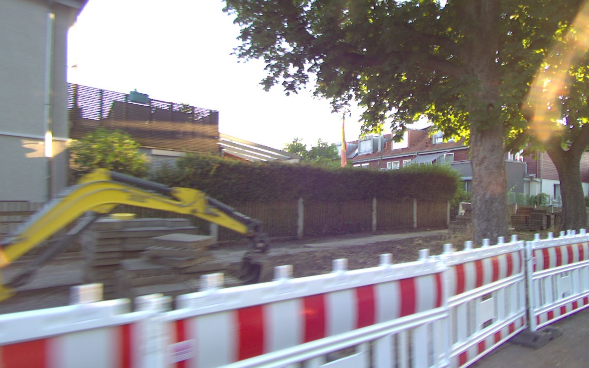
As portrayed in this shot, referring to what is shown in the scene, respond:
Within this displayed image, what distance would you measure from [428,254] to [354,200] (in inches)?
200

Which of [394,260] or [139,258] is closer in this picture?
[139,258]

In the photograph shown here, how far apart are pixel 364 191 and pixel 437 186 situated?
162 inches

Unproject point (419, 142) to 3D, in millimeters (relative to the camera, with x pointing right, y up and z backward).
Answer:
(12315, 3879, -37679)

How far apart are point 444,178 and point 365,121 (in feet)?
13.3

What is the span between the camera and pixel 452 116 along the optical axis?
14.2 m

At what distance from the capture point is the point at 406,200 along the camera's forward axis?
14.5 metres

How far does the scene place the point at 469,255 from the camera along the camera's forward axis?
751 cm

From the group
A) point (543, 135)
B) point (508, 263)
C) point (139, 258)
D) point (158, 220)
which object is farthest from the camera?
point (543, 135)

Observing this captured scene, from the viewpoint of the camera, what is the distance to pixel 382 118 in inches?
628

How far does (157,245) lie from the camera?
13.9 feet

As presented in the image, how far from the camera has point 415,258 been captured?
748cm

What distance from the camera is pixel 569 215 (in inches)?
472

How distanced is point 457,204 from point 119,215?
1623 cm

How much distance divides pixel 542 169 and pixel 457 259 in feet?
81.2

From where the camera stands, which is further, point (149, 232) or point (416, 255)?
point (416, 255)

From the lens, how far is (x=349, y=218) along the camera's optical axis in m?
12.6

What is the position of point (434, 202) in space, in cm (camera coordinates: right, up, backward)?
(568, -74, -1546)

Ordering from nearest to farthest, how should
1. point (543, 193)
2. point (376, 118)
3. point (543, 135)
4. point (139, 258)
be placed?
point (139, 258)
point (543, 135)
point (376, 118)
point (543, 193)

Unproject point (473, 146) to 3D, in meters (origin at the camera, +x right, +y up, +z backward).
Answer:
(4.08, 0.83, -8.69)

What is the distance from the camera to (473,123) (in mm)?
7912

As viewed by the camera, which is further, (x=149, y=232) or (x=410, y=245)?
(x=410, y=245)

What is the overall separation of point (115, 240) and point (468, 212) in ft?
28.6
